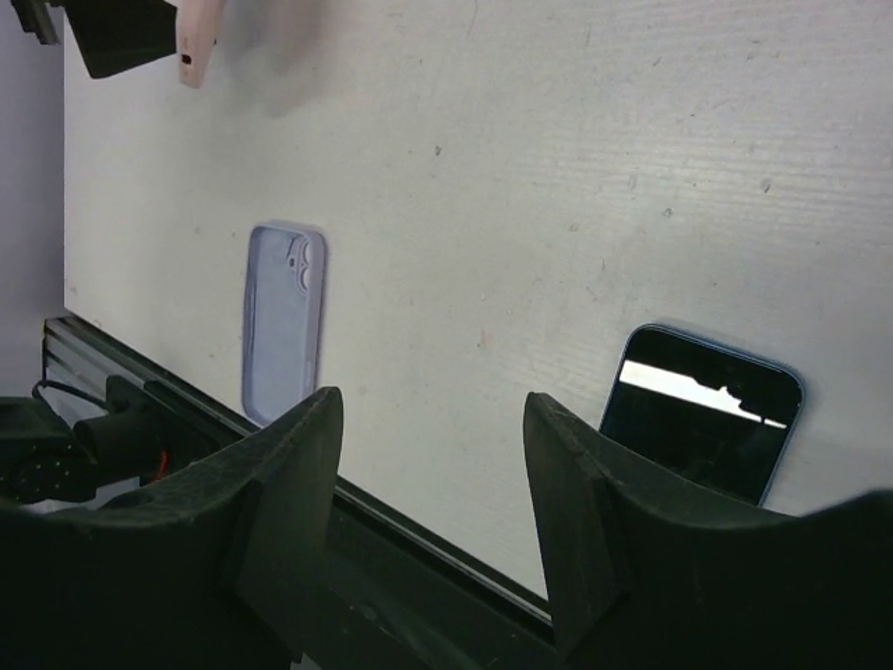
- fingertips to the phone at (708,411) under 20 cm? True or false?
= True
